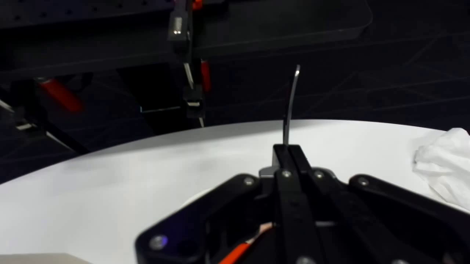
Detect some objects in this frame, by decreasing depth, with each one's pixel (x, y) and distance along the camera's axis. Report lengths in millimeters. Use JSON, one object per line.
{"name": "orange object", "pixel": [54, 88], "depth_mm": 378}
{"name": "white crumpled napkin", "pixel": [444, 163], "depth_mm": 360}

